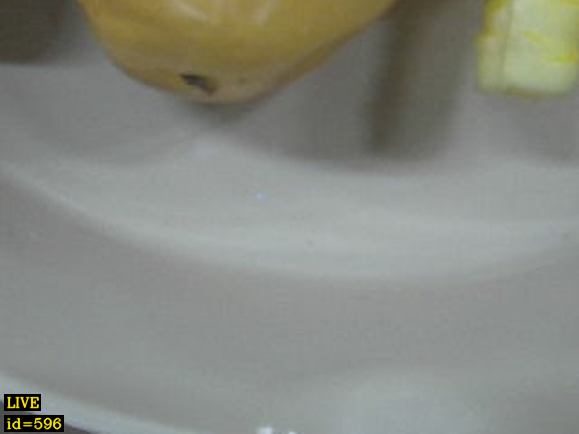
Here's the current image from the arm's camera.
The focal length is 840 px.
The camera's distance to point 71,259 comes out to fifteen centimetres.
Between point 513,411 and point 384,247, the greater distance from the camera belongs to point 384,247.
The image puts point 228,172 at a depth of sixteen centimetres.
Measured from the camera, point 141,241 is sixteen centimetres away.
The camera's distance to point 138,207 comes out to sixteen centimetres.
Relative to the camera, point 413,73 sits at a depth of seventeen centimetres.
